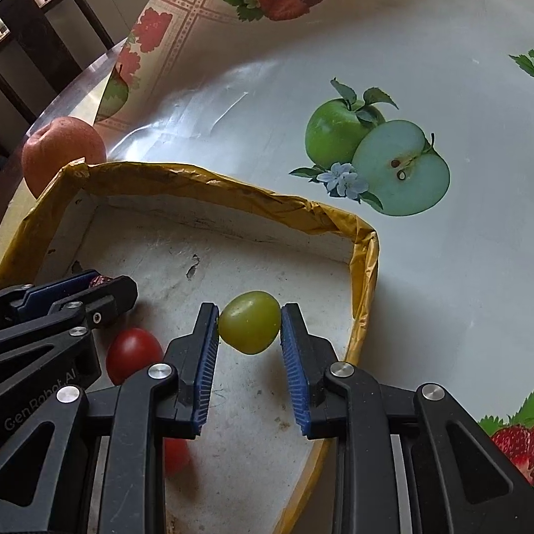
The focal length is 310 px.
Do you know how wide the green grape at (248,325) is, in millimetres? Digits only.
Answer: 22
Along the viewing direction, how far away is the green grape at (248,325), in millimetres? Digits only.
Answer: 111
